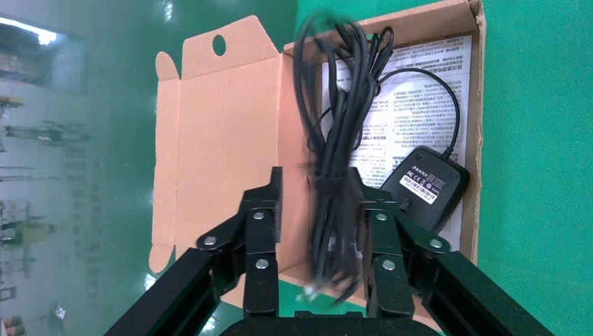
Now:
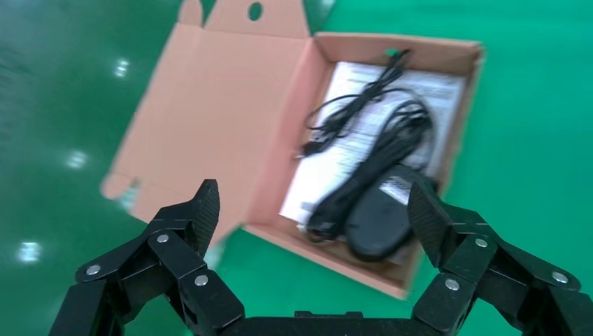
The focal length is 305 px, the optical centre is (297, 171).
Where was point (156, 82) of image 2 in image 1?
[160, 148]
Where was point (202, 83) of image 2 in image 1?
[197, 137]
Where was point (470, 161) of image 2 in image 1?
[509, 137]
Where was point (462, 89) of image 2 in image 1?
[471, 51]
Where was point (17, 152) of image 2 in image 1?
[85, 238]
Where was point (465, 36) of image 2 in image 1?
out of view
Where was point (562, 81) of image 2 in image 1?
out of view
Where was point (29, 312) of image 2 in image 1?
out of view
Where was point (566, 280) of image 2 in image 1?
on the gripper
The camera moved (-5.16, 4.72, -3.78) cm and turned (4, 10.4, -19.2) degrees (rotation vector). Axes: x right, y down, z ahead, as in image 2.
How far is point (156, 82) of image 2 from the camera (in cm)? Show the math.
Same point in image 1: (160, 148)
Lens distortion: small
With the camera's turn undone = (160, 148) rotated by (-4, -10.4, 19.2) degrees = (103, 110)
Shift in x = 103 - 156 = -53 px
Pixels from centre = 103 - 297 = -194 px
Depth = (focal length × move right - pixels from centre × move ahead) / shift = (305 × (-5.16) - (-194) × (-3.78)) / (-53) = (-1573.8 - 733.32) / (-53) = -2307.12 / (-53) = 43.5 cm
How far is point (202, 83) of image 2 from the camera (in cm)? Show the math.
Same point in image 1: (197, 137)
Lens distortion: small
With the camera's turn undone = (197, 137) rotated by (-4, -10.4, 19.2) degrees = (148, 114)
Shift in x = 148 - 202 = -54 px
Pixels from centre = 148 - 297 = -149 px
Depth = (focal length × move right - pixels from centre × move ahead) / shift = (305 × (-5.16) - (-149) × (-3.78)) / (-54) = (-1573.8 - 563.22) / (-54) = -2137.02 / (-54) = 39.6 cm
